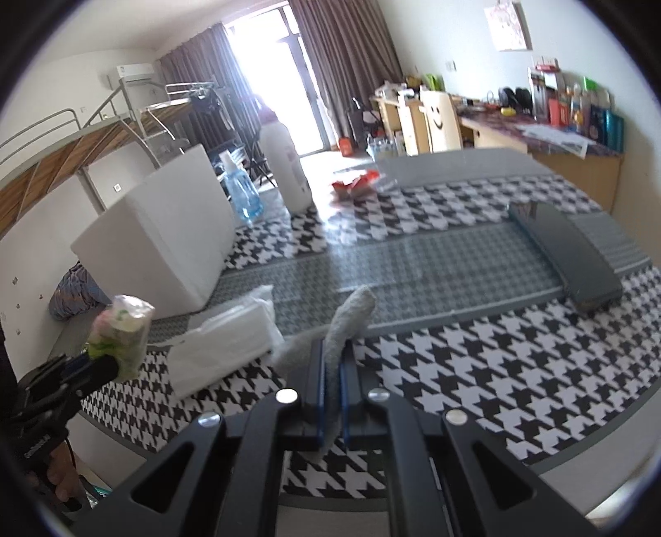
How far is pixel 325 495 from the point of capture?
0.110 meters

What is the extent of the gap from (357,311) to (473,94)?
205.5 cm

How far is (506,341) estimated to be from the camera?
0.147 m

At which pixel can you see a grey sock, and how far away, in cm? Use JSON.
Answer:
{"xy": [351, 314], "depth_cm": 11.7}

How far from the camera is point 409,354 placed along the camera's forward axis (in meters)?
0.168

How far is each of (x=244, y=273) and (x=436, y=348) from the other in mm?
234

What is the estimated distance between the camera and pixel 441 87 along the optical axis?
1.680 meters

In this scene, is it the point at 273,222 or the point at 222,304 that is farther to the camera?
the point at 273,222

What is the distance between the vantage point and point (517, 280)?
7.03 inches

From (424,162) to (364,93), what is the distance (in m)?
3.391

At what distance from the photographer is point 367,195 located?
0.363 metres

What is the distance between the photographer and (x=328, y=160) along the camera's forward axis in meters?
3.168

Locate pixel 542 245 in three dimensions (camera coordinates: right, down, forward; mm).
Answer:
(205, -35, 180)

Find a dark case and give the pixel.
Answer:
(570, 256)

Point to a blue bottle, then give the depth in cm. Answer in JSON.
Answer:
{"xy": [244, 194], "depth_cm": 40.7}

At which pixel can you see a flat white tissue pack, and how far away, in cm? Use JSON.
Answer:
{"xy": [223, 343], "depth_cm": 18.9}

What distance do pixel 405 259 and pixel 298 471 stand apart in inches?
8.03

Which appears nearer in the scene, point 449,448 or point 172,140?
point 449,448

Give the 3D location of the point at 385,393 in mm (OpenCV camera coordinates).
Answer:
(18, 38, 78)

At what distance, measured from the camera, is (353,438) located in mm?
64

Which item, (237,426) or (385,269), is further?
(385,269)
